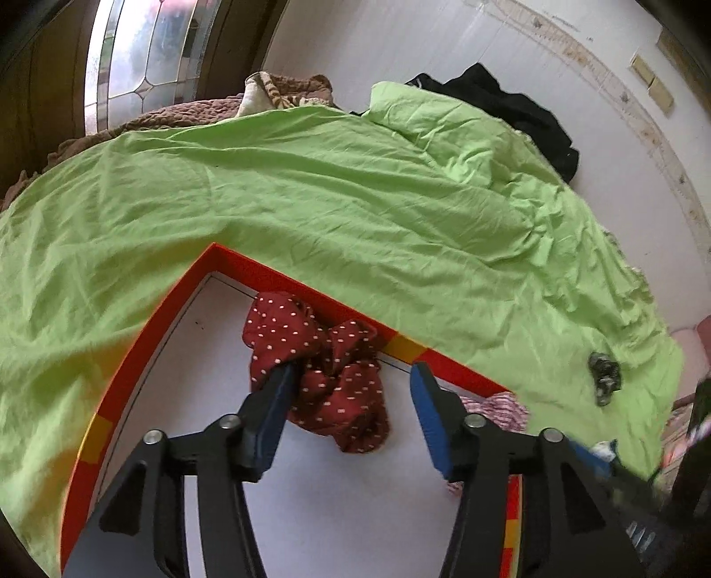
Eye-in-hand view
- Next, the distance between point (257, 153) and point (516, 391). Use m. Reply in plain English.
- The 3D distance between point (257, 153) and point (516, 391) comes to 0.385 m.
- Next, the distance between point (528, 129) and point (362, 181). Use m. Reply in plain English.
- The 3D distance between point (528, 129) and point (362, 181) comes to 0.404 m.
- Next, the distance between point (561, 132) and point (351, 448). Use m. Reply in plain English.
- The 3D distance between point (561, 132) and point (351, 448) comes to 0.742 m.
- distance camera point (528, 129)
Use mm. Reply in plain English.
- Point (528, 129) appears at a camera distance of 390 mm.
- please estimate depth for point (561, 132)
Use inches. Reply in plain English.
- In camera coordinates, point (561, 132) has a depth of 16.4 in.
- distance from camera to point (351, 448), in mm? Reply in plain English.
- The distance between the lens and point (351, 448) is 135 mm.
